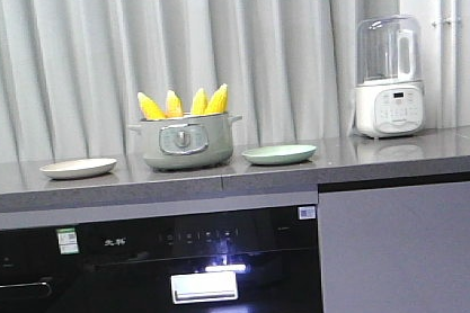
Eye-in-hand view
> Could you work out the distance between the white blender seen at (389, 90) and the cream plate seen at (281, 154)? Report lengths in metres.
0.514 metres
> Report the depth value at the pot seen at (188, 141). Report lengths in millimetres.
1404 millimetres
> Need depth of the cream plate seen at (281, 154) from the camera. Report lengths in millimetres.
1406 millimetres
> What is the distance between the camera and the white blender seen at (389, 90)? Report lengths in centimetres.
171.8 centimetres
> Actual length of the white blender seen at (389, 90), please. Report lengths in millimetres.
362 millimetres
